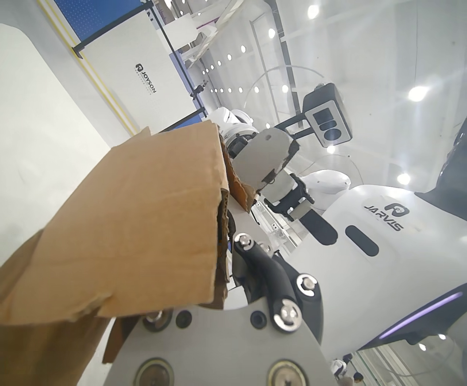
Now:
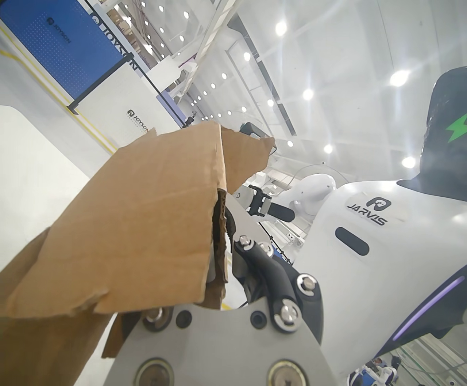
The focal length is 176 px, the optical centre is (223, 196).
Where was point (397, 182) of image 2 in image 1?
[415, 193]
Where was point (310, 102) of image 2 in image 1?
hidden
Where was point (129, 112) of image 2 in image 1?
[137, 66]
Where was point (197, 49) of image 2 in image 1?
[220, 13]
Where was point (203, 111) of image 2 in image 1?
[213, 82]
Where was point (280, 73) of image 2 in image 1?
[301, 59]
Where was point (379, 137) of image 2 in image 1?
[383, 148]
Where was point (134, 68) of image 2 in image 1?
[151, 18]
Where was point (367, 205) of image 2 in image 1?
[385, 209]
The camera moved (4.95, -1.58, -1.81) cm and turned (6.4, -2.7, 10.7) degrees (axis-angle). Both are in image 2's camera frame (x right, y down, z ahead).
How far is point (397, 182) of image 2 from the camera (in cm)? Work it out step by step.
In image 1: (415, 193)
Lens distortion: too large to triangulate
Estimated depth ≈ 31.9 cm
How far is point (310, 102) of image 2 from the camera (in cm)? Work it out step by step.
In image 1: hidden, so can't triangulate
Estimated depth ≈ 454.1 cm
